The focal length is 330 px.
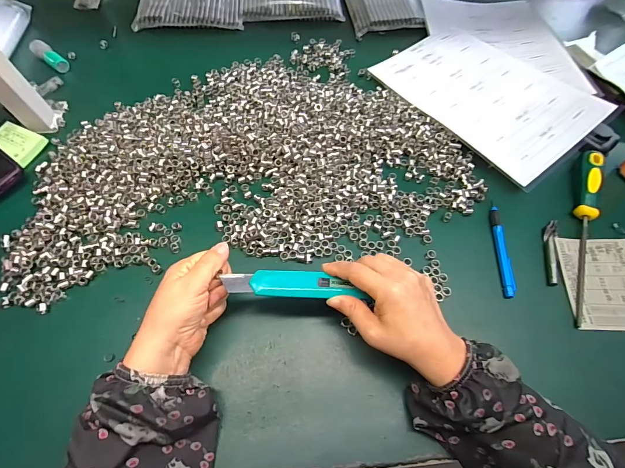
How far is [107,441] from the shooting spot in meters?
0.249

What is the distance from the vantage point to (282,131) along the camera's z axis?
452 millimetres

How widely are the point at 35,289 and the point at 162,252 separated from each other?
13.3 centimetres

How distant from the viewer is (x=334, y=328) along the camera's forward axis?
35.7 cm

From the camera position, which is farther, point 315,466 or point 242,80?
point 242,80

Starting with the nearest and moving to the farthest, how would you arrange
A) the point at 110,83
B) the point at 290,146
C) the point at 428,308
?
the point at 428,308 < the point at 290,146 < the point at 110,83

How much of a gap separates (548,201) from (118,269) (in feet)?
1.776

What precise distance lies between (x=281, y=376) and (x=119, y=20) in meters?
0.695

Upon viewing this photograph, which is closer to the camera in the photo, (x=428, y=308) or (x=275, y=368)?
(x=428, y=308)

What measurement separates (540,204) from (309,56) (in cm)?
42.1

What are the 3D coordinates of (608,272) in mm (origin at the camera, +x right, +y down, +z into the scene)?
(352, 45, 385)

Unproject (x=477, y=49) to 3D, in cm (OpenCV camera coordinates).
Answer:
(28.1, -31.4, 56.4)

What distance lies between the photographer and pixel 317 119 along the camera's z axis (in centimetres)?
46.6

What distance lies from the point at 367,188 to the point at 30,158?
17.54 inches

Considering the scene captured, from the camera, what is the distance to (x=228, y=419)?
31.4cm

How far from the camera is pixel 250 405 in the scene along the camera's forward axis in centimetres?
32.0

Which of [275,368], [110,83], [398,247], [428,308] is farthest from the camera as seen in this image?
[110,83]

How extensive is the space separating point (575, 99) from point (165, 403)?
0.652 meters

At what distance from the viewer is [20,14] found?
575mm

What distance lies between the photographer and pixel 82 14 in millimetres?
628

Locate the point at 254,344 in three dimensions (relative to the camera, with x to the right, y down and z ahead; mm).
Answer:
(-60, 116, 346)

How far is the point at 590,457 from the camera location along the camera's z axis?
0.247 m

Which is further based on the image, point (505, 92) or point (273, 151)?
point (505, 92)
